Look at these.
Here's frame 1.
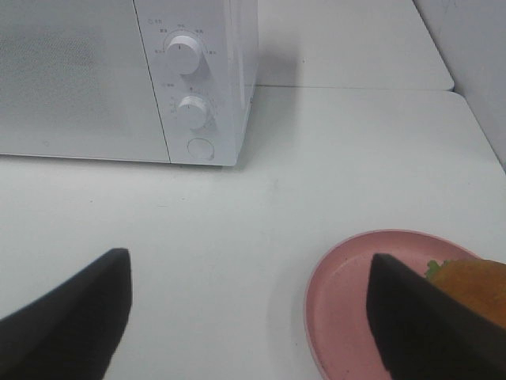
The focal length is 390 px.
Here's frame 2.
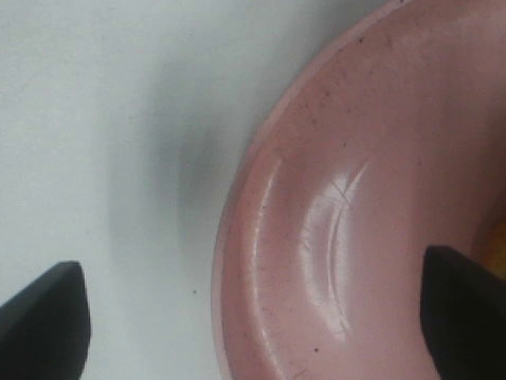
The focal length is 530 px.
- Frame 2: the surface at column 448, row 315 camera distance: 10.9 centimetres
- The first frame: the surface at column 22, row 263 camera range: 47.4 centimetres
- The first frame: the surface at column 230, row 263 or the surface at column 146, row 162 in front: the surface at column 230, row 263
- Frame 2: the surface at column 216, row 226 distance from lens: 18.9 centimetres
